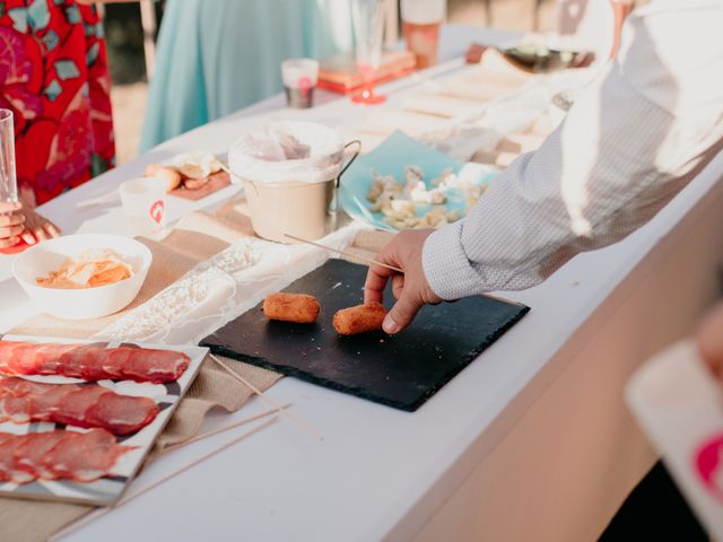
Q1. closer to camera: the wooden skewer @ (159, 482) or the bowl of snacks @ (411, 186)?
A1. The wooden skewer

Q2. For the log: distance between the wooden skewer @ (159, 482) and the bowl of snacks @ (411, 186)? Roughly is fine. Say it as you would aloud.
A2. Seventy-four centimetres

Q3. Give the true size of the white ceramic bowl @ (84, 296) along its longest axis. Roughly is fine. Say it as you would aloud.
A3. Fifteen centimetres

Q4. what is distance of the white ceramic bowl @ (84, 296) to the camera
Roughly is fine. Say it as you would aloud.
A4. One hundred fifty-seven centimetres

